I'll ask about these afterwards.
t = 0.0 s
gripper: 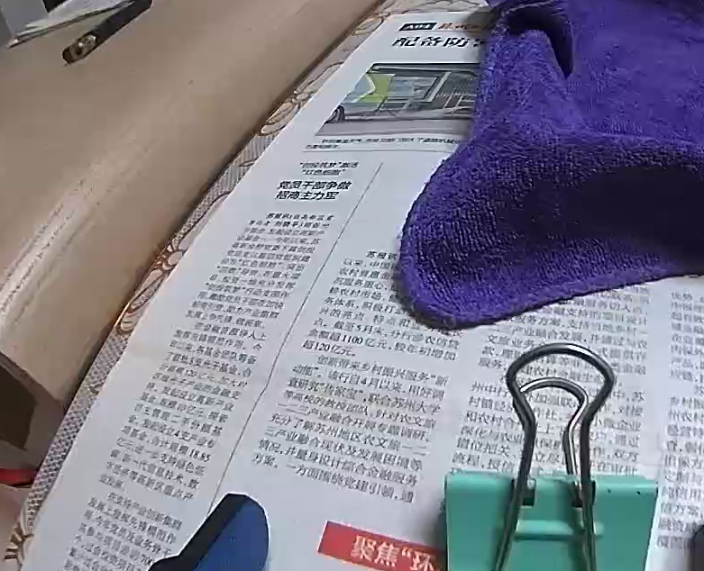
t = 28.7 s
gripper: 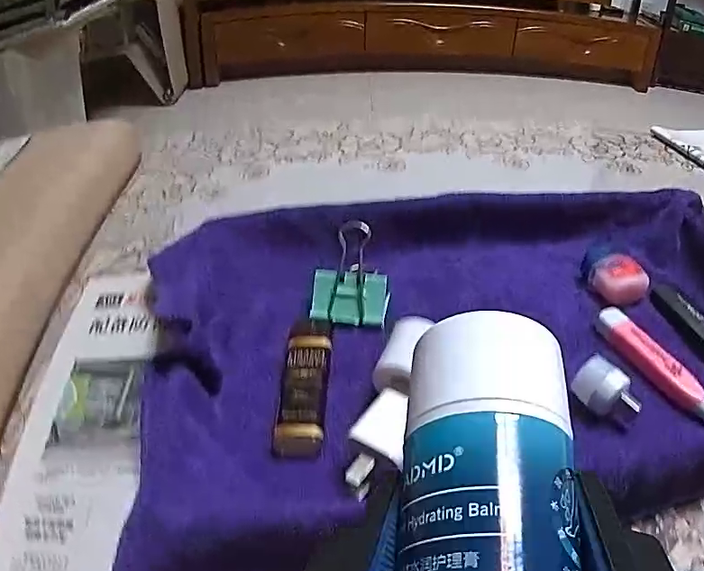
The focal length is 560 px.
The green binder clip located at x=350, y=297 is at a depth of 31 cm.
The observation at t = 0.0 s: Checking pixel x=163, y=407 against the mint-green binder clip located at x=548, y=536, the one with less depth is the mint-green binder clip located at x=548, y=536.
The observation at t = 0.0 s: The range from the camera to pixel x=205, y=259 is 20 cm.
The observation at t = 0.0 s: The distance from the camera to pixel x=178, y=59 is 24 cm.
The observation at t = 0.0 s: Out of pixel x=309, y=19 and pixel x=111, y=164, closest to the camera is pixel x=111, y=164.
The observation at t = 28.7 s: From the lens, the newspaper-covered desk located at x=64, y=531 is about 22 cm away.
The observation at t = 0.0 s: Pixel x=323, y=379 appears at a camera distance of 15 cm.
